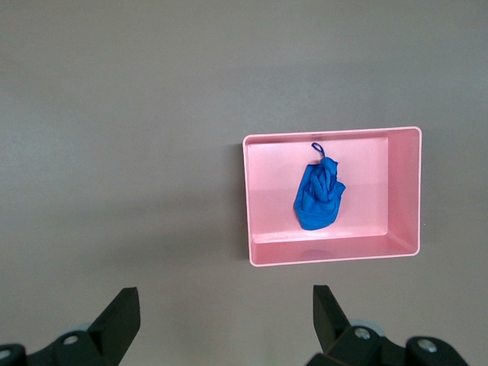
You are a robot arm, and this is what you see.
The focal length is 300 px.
Prompt: width of the pink bin? (Unit: meters) Tell me briefly.
Response: The physical width of the pink bin comes out to 0.329 metres.

Prompt: Estimate the camera's range to the pink bin. (Unit: meters) Tell me briefly.
Response: From the lens, the pink bin is about 0.636 metres away.

